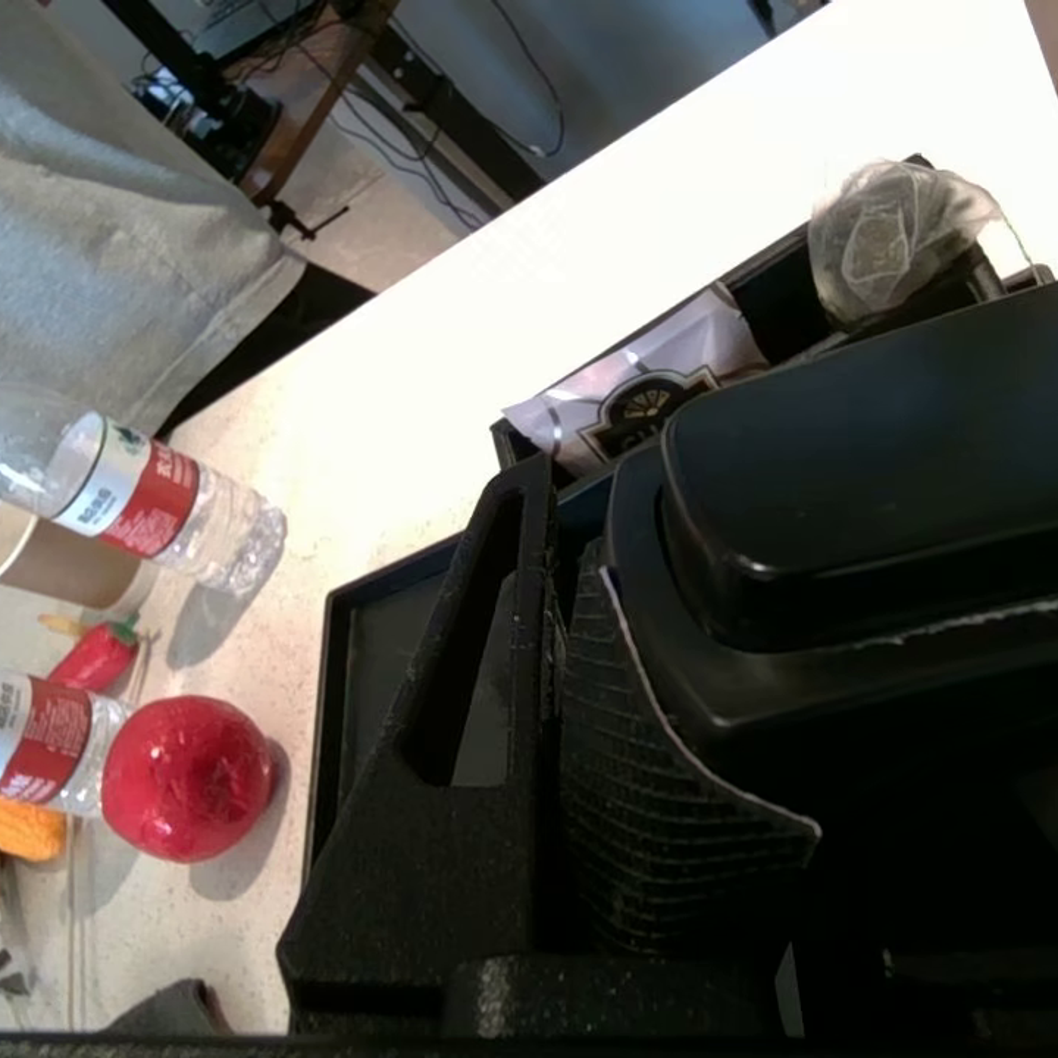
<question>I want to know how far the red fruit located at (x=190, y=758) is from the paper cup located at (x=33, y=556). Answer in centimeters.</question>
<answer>approx 24.2 centimeters</answer>
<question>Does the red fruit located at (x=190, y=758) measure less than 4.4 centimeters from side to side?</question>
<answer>no</answer>
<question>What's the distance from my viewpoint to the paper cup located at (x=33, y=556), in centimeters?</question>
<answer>It's 59.6 centimeters away.</answer>
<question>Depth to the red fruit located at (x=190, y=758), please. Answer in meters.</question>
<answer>It's roughly 0.441 meters from the lens.</answer>
